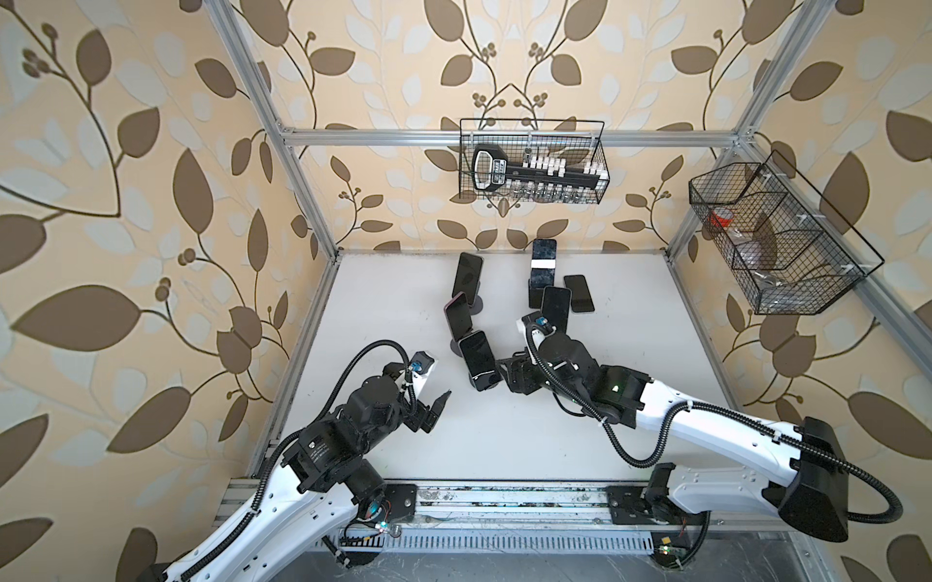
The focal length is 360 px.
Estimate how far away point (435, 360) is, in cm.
63.4
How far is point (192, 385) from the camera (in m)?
0.68
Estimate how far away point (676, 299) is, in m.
1.11
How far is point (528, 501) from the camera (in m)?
0.76
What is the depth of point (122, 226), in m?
0.55
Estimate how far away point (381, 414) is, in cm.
52.9
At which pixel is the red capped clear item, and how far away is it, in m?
(721, 216), 0.893 m
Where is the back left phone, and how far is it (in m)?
(469, 269), 1.001 m
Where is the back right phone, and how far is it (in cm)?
(544, 251), 103.0 cm
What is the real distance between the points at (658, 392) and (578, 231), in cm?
76.3
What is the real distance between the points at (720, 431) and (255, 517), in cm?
60.6
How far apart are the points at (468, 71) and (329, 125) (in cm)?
38.9
